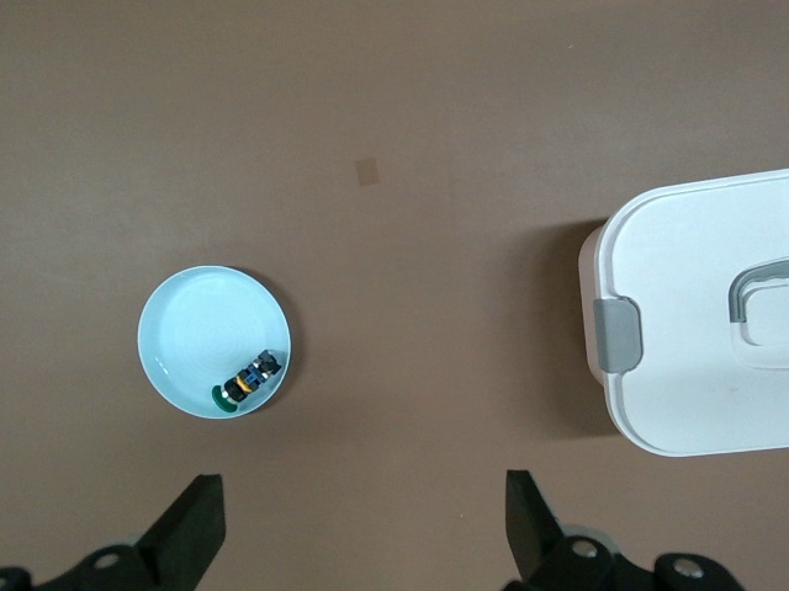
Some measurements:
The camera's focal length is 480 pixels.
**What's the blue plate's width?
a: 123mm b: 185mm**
b

